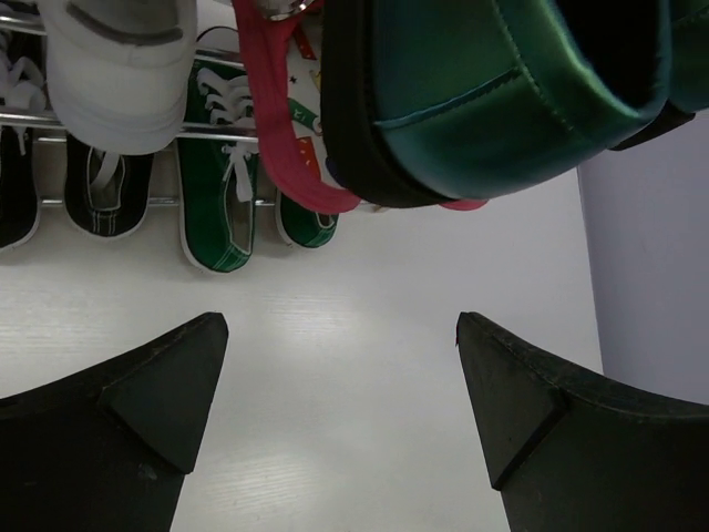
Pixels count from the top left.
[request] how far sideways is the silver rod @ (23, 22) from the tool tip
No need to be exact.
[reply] 18 cm to the left
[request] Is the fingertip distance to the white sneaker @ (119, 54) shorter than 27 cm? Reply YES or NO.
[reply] YES
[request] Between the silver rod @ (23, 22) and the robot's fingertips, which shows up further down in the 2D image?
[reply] the robot's fingertips
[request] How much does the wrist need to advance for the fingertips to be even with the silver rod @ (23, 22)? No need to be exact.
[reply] about 17 cm
